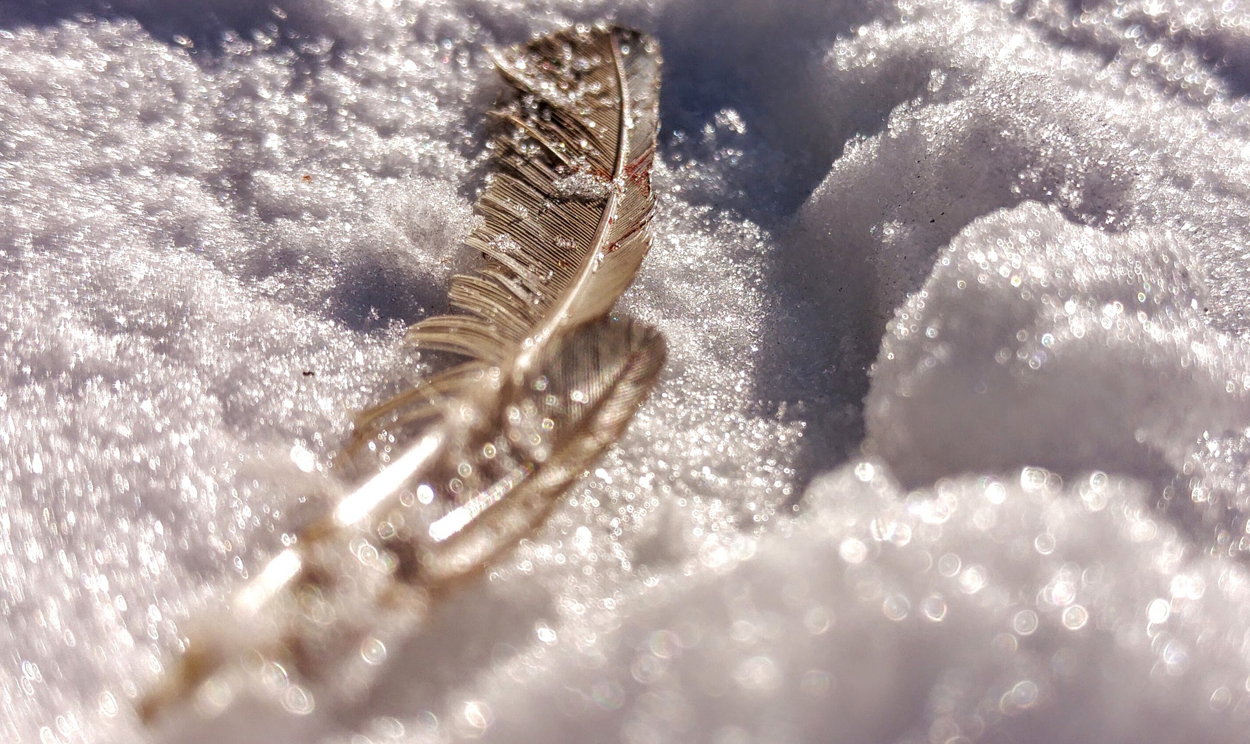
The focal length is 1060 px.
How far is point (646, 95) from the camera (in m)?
0.156
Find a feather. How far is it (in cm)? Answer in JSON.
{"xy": [489, 401], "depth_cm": 12.0}
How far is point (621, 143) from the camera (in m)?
0.149
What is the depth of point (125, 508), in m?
0.111
